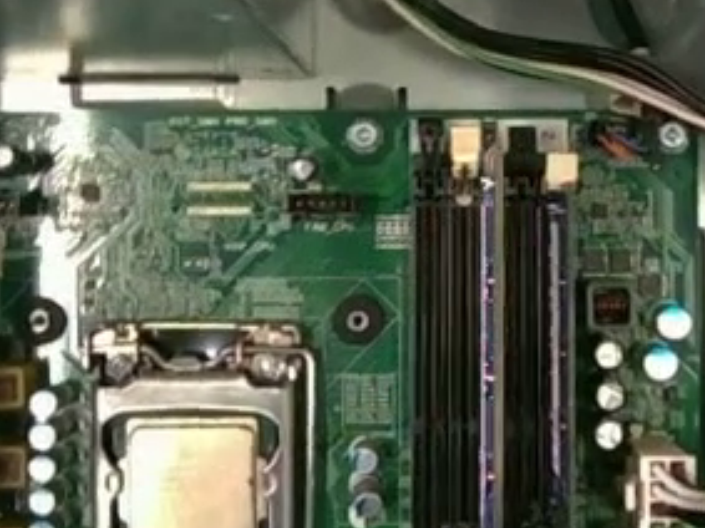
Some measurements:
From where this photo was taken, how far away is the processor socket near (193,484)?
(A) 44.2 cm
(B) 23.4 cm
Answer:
B
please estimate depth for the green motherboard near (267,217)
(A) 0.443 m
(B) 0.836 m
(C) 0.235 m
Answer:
C
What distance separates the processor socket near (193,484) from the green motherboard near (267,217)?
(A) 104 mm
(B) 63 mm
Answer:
B
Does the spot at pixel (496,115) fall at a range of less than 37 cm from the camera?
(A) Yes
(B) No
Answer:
A
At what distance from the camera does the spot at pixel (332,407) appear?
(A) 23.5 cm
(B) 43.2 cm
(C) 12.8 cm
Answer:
A
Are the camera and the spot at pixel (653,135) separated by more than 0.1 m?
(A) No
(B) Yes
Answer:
B
